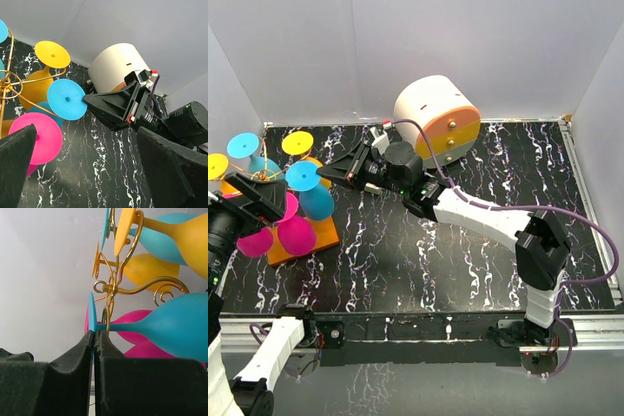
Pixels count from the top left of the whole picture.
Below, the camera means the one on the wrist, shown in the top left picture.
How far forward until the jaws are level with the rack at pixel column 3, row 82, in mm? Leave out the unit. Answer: 118
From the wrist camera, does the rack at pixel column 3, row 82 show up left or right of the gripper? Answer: left
